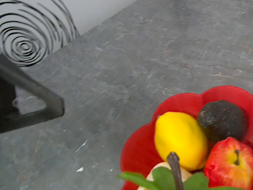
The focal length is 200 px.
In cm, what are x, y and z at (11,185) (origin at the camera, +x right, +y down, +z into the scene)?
(-18.6, 14.7, 39.3)

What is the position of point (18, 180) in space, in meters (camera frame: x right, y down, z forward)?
(-0.176, 0.140, 0.394)

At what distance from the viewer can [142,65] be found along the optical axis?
1.575 ft

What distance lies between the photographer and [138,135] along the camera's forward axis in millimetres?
297

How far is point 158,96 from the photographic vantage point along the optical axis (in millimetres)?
400

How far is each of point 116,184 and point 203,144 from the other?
0.150m

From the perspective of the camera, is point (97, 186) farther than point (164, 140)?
Yes

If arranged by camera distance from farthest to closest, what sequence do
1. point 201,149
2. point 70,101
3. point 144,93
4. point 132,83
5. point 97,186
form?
point 70,101 > point 132,83 > point 144,93 > point 97,186 > point 201,149

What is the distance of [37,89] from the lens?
192mm

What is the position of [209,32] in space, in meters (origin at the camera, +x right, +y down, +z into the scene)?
(0.201, -0.143, 0.472)

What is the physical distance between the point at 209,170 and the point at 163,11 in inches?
19.66

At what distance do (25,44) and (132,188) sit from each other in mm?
555

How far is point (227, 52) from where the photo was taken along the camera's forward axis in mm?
408

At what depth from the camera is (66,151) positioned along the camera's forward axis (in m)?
0.395

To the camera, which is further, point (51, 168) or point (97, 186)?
point (51, 168)

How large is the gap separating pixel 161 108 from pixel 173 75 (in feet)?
0.437

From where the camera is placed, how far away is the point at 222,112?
23.4 cm

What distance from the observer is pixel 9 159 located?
43.5cm

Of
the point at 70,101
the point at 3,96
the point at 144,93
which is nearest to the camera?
the point at 3,96

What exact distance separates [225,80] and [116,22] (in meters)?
0.387

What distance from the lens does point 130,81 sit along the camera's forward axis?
45.7 centimetres

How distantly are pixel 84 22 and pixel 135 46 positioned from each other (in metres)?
0.254

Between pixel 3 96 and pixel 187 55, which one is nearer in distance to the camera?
pixel 3 96
